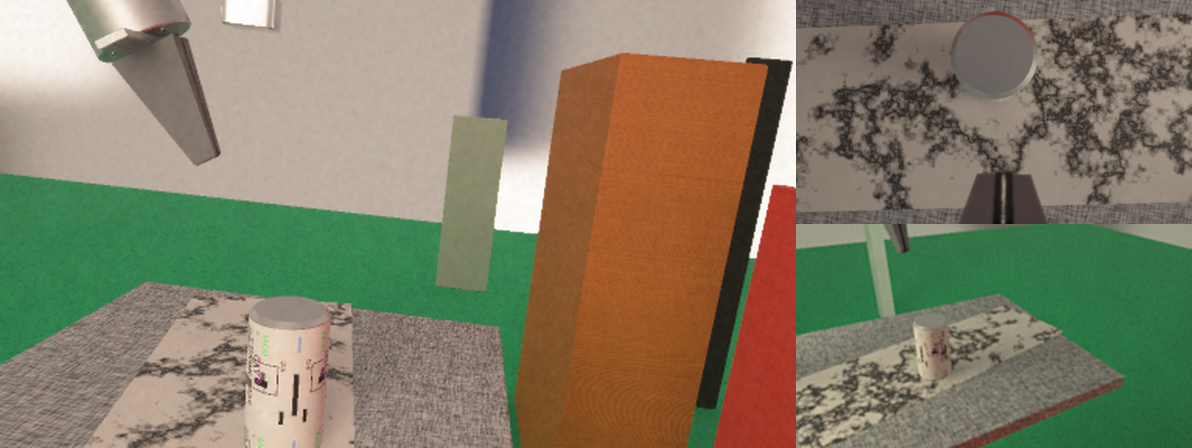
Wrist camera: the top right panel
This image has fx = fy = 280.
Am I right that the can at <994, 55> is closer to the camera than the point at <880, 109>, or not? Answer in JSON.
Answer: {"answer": true}
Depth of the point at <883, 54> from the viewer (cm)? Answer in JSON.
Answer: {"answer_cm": 33.5}
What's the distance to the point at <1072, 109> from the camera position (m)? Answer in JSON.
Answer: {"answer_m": 0.331}
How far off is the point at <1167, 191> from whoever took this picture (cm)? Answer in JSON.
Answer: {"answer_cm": 33.0}
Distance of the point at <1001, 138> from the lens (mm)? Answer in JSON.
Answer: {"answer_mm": 334}
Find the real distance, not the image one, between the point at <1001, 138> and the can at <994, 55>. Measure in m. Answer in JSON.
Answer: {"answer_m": 0.143}
